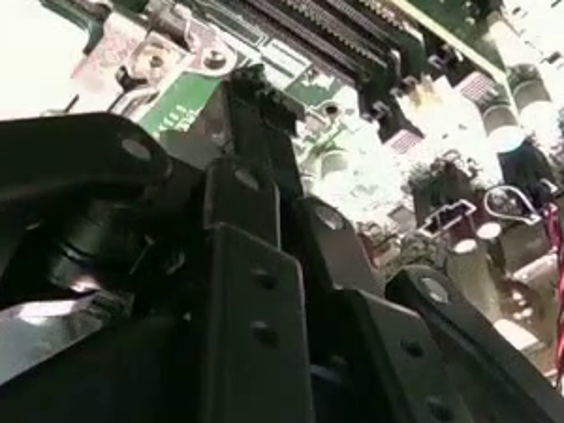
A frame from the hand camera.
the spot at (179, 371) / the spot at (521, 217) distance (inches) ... 5.0
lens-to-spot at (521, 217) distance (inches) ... 7.3
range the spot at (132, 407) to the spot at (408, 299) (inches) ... 2.3
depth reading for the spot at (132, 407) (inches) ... 3.0
